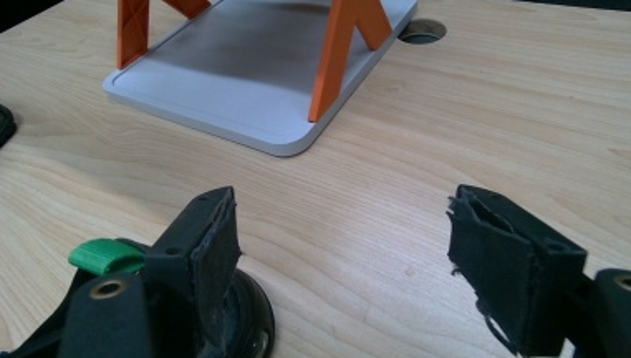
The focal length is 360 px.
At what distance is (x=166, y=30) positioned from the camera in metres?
0.437

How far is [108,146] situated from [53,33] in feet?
0.974

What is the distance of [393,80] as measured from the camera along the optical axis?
1.024ft

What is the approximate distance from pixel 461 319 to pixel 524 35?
0.279 meters

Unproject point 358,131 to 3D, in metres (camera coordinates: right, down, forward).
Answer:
(0.033, -0.036, 0.277)

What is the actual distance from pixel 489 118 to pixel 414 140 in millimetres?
59

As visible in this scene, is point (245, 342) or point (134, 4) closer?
point (245, 342)

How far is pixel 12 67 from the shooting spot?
434mm

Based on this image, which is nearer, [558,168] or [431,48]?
[558,168]

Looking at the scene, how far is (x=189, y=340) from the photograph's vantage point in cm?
6.9

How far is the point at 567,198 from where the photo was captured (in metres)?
0.215

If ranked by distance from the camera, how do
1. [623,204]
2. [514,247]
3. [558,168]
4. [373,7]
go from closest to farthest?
[514,247] < [623,204] < [558,168] < [373,7]

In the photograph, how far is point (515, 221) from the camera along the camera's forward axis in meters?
0.079

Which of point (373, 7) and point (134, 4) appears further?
point (134, 4)

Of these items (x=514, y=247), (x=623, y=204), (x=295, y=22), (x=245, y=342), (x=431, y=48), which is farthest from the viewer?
(x=295, y=22)

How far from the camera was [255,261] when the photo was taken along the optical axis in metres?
0.215

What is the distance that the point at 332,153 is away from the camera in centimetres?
26.6

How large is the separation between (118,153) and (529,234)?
310mm

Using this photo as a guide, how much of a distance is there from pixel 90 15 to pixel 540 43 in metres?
0.560

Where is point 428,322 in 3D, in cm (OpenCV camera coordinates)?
(5.7, 7.2, 17.9)

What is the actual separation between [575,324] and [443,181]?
0.174 m

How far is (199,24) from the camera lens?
0.413m

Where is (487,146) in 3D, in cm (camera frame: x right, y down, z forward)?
(11.9, -2.2, 25.0)
